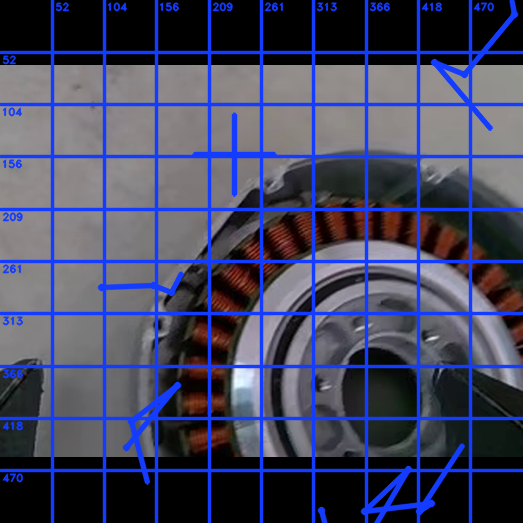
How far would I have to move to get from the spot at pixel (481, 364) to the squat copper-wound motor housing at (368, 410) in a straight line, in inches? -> ~0.9 inches
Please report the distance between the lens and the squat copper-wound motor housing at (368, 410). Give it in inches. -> ~5.0 inches
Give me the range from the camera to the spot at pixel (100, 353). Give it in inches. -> ~4.8 inches
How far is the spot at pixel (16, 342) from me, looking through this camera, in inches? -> ~4.6 inches
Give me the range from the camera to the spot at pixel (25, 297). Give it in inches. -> ~4.7 inches
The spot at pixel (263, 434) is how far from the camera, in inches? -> ~4.3 inches
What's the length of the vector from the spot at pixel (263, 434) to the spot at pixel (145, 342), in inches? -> ~1.0 inches
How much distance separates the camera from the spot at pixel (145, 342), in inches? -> ~4.4 inches
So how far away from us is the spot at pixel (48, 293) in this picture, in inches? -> ~4.8 inches
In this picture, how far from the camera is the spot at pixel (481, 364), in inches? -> ~5.0 inches
